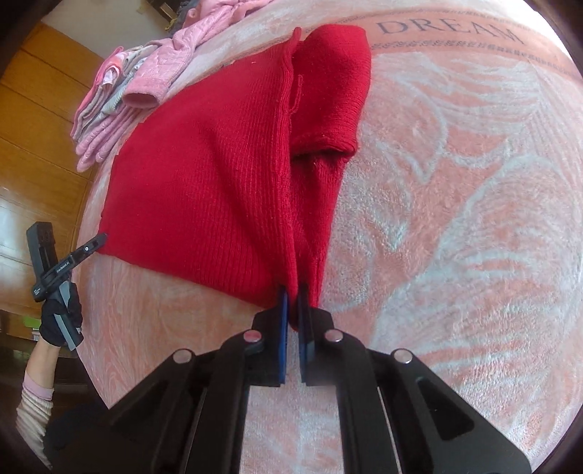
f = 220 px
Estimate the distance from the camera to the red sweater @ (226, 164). approx. 0.149 m
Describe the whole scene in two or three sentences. A red piece of clothing is spread out and partly folded on a light sheet with a faint wavy pattern and some printed lettering. Black gripper jaws are at its lower edge, and another black gripper is at its left corner, near a gloved hand. Pink folded fabric sits at the upper left, with a wooden floor beyond it.
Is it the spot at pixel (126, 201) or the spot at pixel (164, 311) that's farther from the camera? the spot at pixel (126, 201)
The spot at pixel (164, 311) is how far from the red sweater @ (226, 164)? approx. 0.138 m
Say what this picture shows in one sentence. A partly folded red garment lies on a pale patterned sheet, with black gripper jaws reaching toward it from the bottom edge.
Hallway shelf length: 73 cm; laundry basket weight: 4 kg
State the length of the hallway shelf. 73 cm
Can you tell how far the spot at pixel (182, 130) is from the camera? approx. 0.207 m
